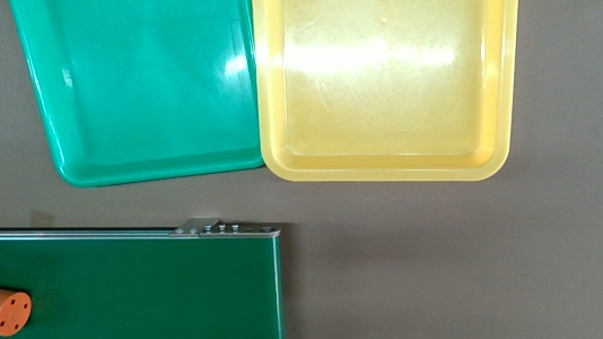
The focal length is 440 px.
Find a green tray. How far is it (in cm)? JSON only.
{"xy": [136, 49], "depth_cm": 47.9}
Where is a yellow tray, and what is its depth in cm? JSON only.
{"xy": [383, 49], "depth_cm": 46.8}
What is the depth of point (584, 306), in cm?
52.4
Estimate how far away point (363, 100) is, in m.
0.481
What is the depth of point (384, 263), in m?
0.522
